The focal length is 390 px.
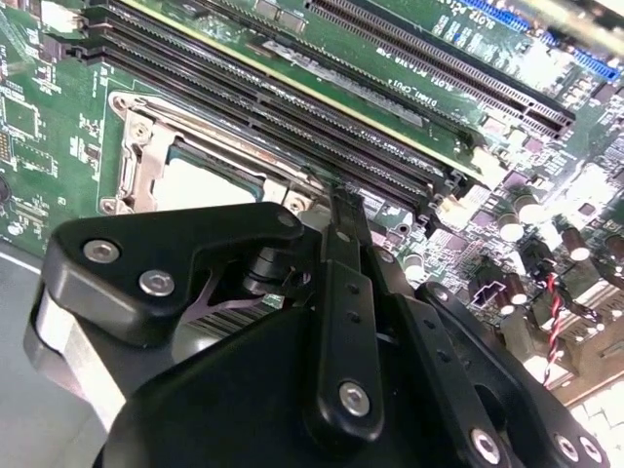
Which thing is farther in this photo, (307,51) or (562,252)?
(562,252)

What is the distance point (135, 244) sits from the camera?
0.08 meters

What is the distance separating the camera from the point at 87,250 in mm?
73

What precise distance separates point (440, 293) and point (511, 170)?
54 millimetres

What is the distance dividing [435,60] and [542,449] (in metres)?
0.10

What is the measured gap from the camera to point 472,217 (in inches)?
5.99

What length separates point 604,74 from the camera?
0.356ft

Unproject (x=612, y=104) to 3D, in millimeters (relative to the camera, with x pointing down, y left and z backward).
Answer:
(-40, -95, -120)

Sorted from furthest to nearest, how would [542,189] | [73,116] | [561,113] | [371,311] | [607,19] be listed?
[73,116] > [542,189] > [561,113] > [371,311] > [607,19]

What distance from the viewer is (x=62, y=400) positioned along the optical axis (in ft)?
0.59

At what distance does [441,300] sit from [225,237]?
0.07 metres

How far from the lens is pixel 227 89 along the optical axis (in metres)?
0.14

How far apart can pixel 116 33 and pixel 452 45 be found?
114mm

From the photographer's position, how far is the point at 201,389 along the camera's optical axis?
2.43 inches

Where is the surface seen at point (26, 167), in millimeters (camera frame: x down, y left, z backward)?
(-31, 137, -185)

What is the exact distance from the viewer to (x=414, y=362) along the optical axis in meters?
0.08

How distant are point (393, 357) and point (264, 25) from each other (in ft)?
0.36

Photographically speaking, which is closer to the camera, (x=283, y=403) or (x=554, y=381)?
(x=283, y=403)

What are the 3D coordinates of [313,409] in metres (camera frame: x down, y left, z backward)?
(0.029, 0.000, -0.062)

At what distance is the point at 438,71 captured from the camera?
0.12m

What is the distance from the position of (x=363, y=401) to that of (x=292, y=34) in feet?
0.37

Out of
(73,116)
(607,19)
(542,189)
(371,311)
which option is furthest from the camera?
(73,116)

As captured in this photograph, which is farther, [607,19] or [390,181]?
[390,181]
